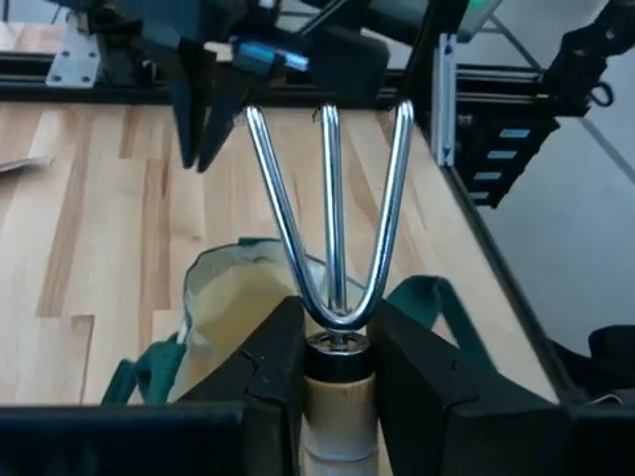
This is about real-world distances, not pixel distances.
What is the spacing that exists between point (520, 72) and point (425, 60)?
228 millimetres

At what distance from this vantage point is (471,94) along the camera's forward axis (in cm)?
60.9

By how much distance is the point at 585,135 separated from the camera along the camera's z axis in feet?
7.632

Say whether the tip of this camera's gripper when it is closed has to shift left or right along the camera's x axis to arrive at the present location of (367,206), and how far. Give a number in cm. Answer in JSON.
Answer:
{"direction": "right", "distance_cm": 4.7}

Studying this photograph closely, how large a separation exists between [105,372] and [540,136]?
2.141ft

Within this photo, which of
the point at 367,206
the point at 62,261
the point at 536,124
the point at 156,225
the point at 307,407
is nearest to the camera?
the point at 307,407

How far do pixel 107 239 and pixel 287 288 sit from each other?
222mm

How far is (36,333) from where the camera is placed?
0.308 m

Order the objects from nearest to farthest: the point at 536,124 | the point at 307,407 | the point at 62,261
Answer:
the point at 307,407 → the point at 62,261 → the point at 536,124

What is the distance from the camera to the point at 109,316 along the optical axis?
0.328 meters

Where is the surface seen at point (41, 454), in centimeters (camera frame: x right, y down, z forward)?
(-2.4, 1.9, 3.5)

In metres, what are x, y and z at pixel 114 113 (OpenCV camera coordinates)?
(-0.234, -0.144, 0.482)

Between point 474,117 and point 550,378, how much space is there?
0.384 metres

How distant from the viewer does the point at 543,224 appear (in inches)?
71.35

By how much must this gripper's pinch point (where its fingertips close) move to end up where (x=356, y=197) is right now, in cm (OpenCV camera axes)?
(3.6, -6.3, 35.1)

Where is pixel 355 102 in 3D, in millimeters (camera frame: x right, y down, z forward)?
(48, -177, 563)

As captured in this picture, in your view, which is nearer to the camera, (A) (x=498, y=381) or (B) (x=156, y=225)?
(A) (x=498, y=381)

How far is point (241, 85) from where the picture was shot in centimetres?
23.1

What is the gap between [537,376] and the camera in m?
0.364

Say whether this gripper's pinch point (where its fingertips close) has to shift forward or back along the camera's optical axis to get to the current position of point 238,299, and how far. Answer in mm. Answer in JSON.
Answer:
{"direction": "forward", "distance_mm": 115}

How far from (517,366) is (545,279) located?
4.675ft

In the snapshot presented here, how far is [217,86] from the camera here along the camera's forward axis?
23.5 cm

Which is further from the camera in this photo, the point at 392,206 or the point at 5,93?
the point at 5,93

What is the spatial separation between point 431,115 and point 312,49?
1.202ft

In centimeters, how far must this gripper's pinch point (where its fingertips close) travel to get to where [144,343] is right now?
25.8

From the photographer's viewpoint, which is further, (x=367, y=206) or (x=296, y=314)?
(x=367, y=206)

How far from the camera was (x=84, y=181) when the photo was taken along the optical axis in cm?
41.0
